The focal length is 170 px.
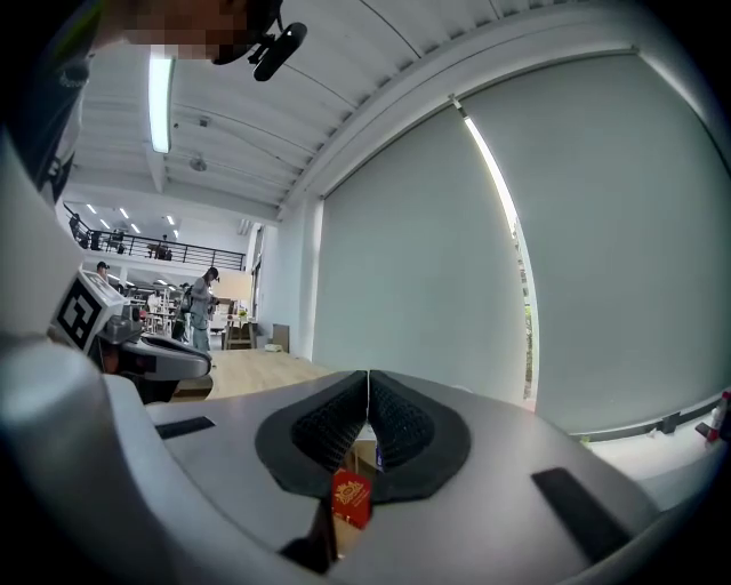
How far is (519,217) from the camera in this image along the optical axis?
610 millimetres

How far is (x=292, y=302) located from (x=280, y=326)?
0.525m

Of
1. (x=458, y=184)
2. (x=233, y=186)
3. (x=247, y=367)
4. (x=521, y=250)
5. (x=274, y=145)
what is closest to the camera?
(x=521, y=250)

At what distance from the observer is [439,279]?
3.010ft

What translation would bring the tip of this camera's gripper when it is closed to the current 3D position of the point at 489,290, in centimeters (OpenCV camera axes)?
(59.9, -2.9, 62.1)

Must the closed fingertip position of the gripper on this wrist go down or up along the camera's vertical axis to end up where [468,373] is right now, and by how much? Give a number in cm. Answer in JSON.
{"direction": "down", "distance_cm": 38.8}

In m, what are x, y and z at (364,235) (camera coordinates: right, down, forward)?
(-0.003, -0.403, 1.375)

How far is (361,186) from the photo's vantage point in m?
1.475

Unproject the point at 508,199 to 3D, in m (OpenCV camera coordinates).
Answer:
(0.695, -0.418, 0.649)

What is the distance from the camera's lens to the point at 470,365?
0.752 meters

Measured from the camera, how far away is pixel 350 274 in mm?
1460

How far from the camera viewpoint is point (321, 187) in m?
1.867

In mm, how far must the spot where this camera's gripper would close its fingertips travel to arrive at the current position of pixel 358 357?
1305

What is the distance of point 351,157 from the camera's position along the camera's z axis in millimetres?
1459

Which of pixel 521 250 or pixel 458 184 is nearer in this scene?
pixel 521 250

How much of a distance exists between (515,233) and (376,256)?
0.877 metres

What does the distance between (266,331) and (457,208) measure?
9.885 ft

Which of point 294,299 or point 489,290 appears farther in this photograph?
point 294,299

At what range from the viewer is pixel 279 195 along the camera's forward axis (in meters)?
2.307

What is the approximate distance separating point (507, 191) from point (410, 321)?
882mm

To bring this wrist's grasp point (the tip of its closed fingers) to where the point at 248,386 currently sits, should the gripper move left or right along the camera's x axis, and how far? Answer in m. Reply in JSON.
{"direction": "left", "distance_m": 0.595}

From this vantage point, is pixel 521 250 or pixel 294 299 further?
pixel 294 299

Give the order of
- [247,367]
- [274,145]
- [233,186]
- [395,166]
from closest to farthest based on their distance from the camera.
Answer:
[247,367], [395,166], [274,145], [233,186]

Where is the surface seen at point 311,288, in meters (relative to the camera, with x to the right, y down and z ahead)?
(-0.563, 0.029, 1.767)

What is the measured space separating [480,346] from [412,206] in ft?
3.027

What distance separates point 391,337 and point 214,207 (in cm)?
287.4

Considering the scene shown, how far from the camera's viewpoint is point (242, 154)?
57.22 inches
